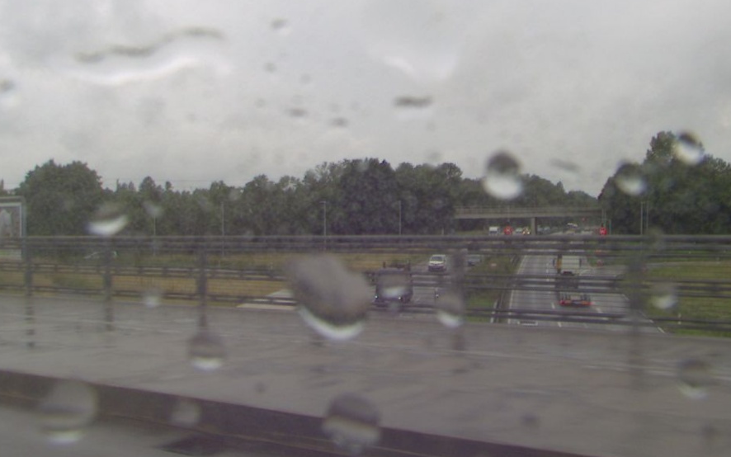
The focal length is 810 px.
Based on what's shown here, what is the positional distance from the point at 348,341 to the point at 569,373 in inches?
109

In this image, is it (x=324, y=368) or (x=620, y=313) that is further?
(x=620, y=313)

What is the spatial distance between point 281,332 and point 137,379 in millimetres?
2708

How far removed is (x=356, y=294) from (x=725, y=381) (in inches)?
213

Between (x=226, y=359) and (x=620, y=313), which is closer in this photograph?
(x=226, y=359)

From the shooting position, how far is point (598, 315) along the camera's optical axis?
9111 millimetres

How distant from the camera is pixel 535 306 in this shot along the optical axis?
957 centimetres

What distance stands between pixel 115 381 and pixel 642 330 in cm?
552

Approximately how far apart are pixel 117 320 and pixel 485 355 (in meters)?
5.49

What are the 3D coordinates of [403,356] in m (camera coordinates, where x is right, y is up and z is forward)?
(0.38, -1.21, 7.95)

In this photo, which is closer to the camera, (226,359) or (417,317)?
(226,359)

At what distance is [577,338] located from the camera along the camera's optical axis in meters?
8.82

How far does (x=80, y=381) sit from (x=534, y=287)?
5148 millimetres

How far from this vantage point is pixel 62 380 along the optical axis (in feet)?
23.8

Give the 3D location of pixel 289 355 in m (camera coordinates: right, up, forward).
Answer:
(-0.76, -1.22, 8.08)

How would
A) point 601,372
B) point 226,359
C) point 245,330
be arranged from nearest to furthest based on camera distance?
point 601,372
point 226,359
point 245,330

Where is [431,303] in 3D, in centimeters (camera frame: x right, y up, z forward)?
(85, -92, 1026)

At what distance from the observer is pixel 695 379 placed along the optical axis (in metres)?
6.60

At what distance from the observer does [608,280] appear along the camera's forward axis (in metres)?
9.08

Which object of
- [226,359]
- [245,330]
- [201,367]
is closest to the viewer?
[201,367]

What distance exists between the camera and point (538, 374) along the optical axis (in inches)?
273

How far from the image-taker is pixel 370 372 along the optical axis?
23.6 feet

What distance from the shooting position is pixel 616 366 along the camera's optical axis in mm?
7214
